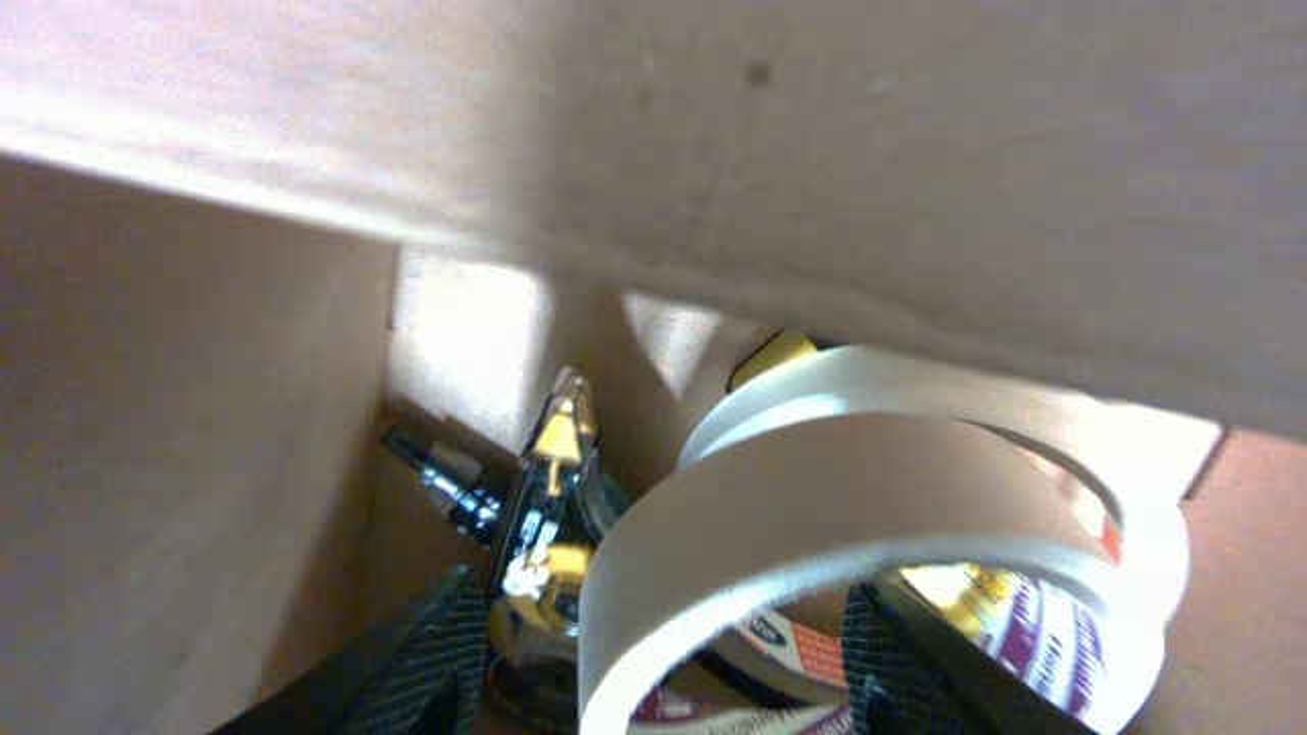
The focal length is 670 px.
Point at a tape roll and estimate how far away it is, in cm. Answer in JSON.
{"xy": [850, 497], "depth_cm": 8.4}
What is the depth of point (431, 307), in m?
0.132
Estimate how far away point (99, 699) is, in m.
0.070
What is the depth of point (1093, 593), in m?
0.084
